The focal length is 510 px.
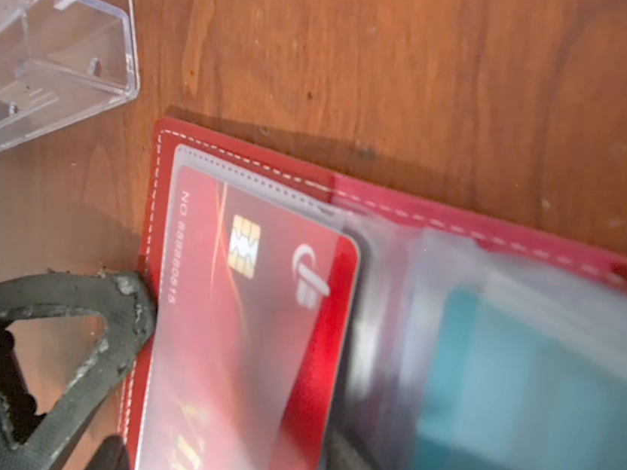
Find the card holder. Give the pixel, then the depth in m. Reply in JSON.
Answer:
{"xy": [436, 210], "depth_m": 0.087}

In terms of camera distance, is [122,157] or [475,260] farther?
[122,157]

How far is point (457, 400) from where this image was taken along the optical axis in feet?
0.277

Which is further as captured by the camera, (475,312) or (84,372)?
(84,372)

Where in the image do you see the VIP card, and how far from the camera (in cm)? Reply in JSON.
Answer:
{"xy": [255, 351], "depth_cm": 10.6}

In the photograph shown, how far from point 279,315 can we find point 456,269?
0.113 feet

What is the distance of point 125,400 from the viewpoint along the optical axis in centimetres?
14.5

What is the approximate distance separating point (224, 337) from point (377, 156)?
49 millimetres

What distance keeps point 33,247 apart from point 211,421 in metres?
0.115

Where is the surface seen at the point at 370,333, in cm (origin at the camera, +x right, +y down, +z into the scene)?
(0.9, 1.5, 9.1)

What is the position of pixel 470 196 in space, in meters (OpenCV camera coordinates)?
(0.025, -0.006, 0.088)

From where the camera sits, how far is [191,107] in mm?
124

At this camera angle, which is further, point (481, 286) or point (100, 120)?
point (100, 120)

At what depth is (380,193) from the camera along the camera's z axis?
0.300 feet

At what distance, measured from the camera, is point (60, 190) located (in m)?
0.169

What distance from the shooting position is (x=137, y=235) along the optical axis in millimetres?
144

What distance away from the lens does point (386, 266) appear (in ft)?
0.290

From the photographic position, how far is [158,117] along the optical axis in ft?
0.434
